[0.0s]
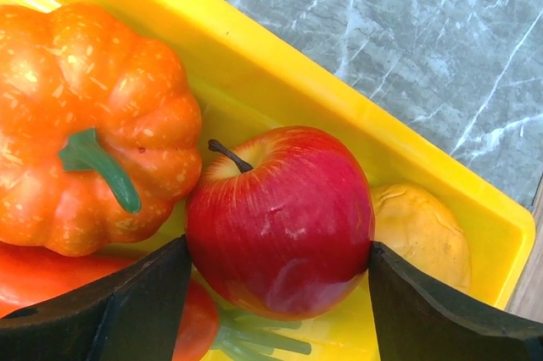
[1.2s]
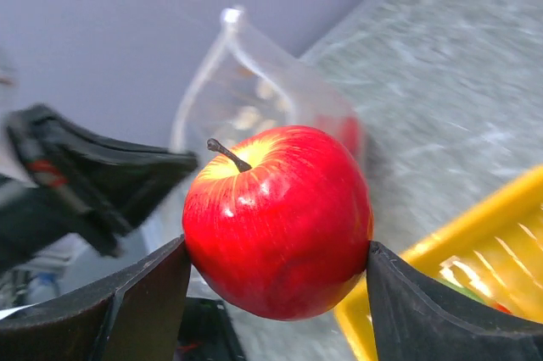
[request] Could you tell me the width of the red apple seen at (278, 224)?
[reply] 70 mm.
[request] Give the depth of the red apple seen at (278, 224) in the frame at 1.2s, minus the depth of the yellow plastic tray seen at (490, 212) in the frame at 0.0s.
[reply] -61 mm.
